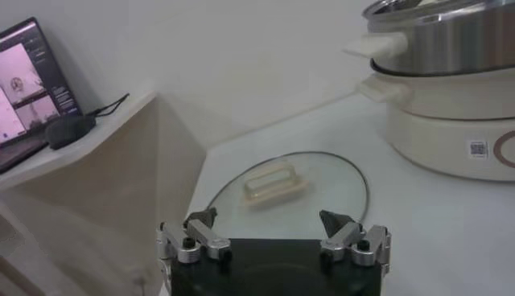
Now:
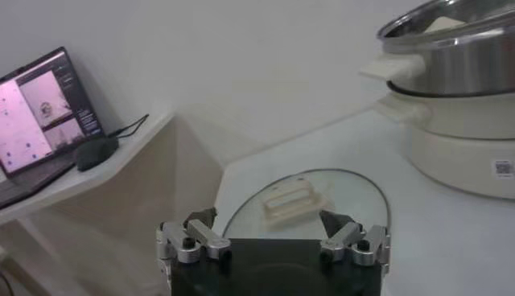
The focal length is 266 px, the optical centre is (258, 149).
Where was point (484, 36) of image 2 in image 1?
[467, 11]
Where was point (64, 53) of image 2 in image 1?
[36, 25]
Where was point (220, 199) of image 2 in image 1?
[201, 182]
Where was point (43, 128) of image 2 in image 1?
[15, 105]
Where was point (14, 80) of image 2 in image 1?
out of view
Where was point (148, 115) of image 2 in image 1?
[128, 95]
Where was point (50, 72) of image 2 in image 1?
[20, 45]
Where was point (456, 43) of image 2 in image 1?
[440, 19]
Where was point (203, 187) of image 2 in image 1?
[185, 171]
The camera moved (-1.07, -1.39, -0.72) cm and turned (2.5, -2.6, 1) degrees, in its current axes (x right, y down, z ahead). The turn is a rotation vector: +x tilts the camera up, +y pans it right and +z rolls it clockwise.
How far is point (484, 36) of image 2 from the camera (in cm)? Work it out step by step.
Match in image 1: (467, 11)
Lens distortion: small
With the camera's turn undone = (467, 11) rotated by (-2.5, 2.6, -1) degrees = (480, 17)
Shift in y = 17 - 36 = -19 px
Pixels from centre = 17 - 149 = -132 px
Depth = (focal length * move down - pixels from centre * move ahead) / shift = (266 * (-1.39) - (-132) * (-0.72)) / (-19) = (-369.74 - 95.04) / (-19) = -464.78 / (-19) = 24.5 cm
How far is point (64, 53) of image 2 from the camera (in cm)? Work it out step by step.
Match in image 1: (36, 25)
Lens distortion: small
With the camera's turn undone = (36, 25) rotated by (-2.5, 2.6, -1) degrees = (58, 46)
Shift in y = 46 - 53 = -7 px, too small to triangulate
Depth by eye: about 64.4 cm
